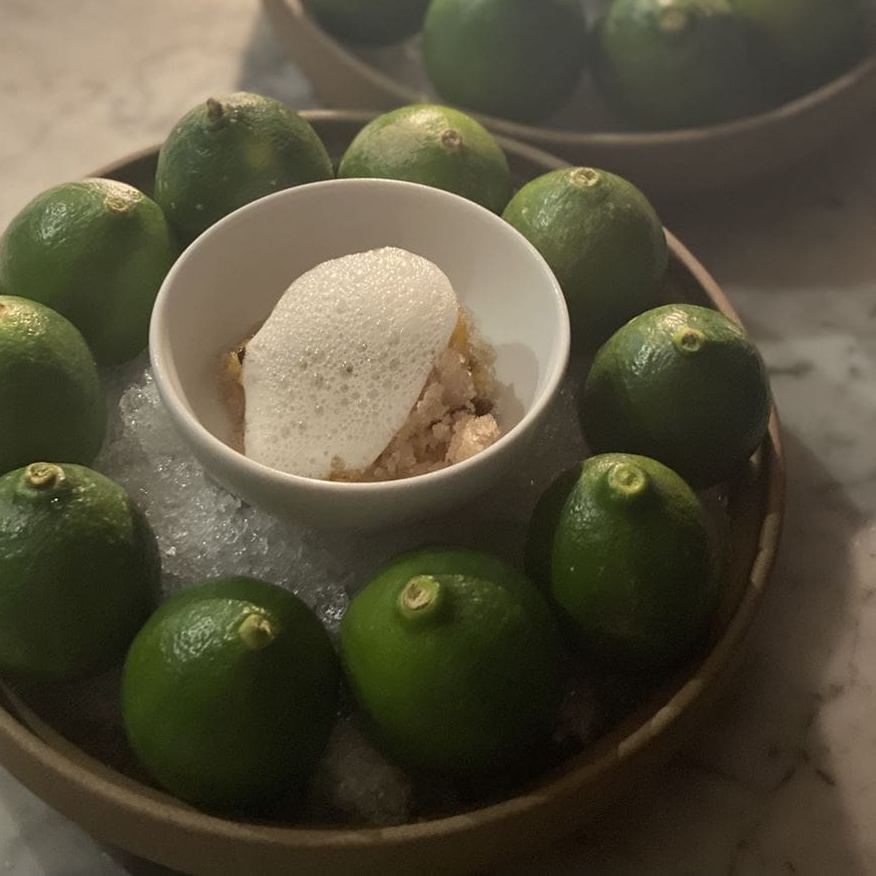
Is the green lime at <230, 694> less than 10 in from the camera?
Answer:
no
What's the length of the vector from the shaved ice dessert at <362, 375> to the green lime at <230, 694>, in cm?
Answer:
9.1 cm
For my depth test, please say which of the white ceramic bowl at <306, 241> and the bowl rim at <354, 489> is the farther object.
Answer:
the white ceramic bowl
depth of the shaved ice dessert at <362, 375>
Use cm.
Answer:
50.9 cm
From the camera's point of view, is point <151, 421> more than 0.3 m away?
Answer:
yes
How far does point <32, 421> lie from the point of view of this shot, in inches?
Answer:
19.5 in
